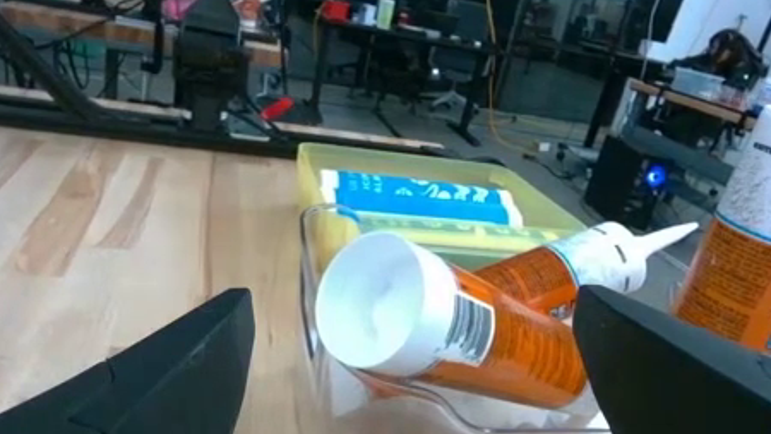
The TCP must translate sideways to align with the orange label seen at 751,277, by 0.160 m right.
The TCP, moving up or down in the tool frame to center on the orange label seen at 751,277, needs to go 0.057 m down.
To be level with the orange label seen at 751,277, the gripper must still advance 0.128 m.
